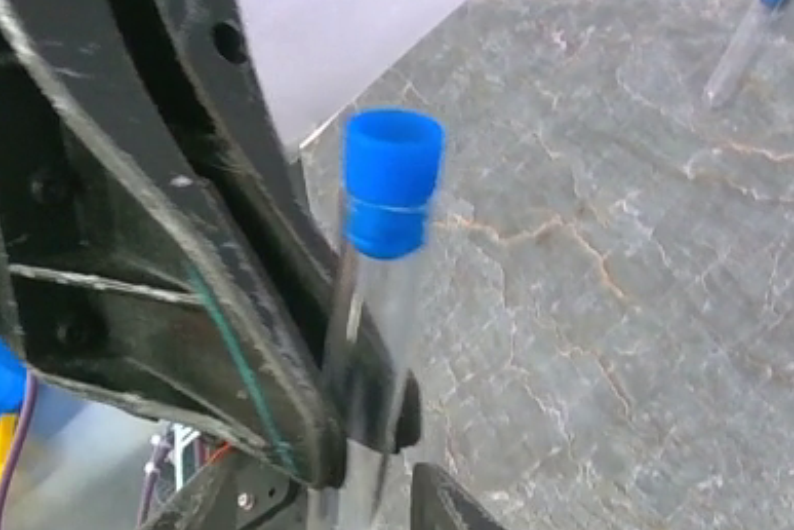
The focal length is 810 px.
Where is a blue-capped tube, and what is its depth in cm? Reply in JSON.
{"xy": [394, 146], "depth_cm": 9.6}
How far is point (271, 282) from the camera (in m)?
0.131
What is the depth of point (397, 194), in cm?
10.0
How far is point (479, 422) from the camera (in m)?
0.434
